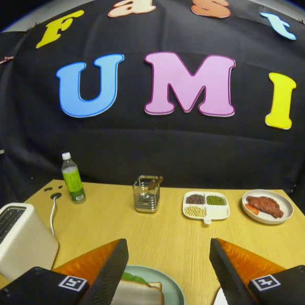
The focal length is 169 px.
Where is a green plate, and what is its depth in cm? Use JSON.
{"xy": [173, 299], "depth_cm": 25.3}
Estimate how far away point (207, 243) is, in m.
0.421
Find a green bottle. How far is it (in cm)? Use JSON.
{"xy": [73, 179], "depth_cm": 53.1}
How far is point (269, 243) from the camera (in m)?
0.392
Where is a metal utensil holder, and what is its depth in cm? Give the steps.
Position in the image: (147, 194)
Endpoints: (133, 192), (159, 195)
Size in pixels = sqrt((159 - 133)**2 + (195 - 192)**2) = 26 px
Physical size ~ 8.5 cm
Depth = focal length * physical size / size in pixels = 169 * 8.5 / 26 = 55.2 cm
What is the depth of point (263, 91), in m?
0.540
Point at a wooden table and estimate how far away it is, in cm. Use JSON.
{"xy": [168, 237], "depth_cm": 44.5}
